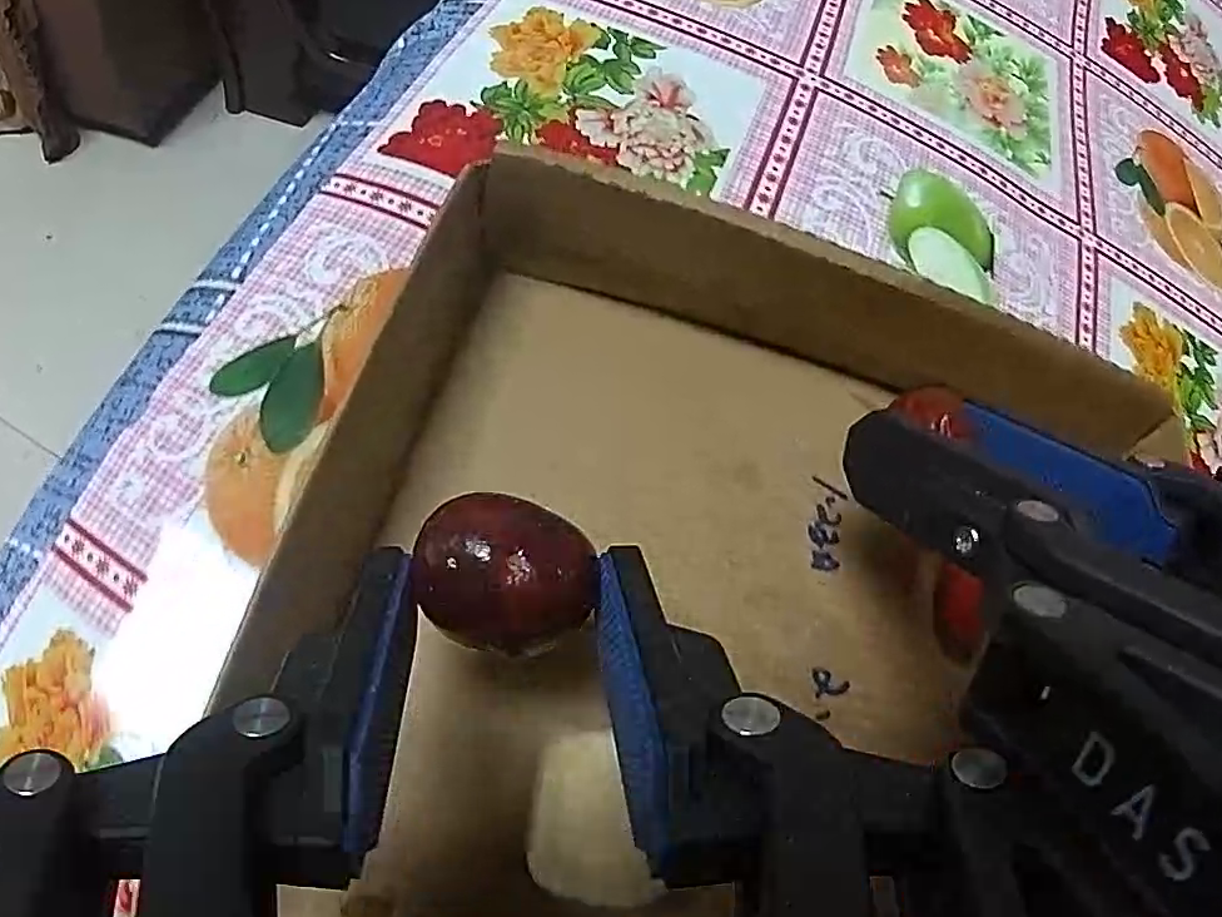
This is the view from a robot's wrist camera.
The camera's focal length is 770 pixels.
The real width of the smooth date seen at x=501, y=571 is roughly 3 cm.
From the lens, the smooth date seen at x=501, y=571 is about 11 cm away.
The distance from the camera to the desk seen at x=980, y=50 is 27 cm.
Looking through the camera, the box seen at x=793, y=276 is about 17 cm away.
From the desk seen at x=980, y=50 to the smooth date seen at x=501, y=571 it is 31 cm.
